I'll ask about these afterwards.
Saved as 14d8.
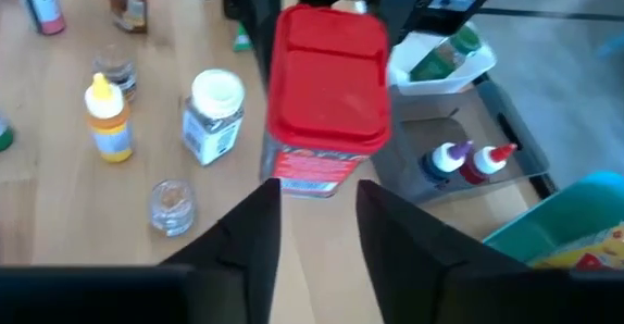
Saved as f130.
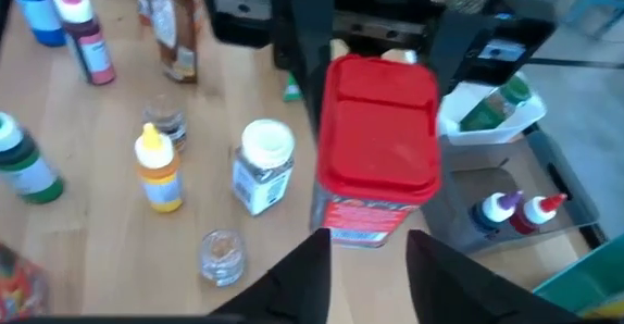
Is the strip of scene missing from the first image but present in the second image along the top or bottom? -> top
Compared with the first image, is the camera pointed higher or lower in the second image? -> higher
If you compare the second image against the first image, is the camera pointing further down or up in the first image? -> down
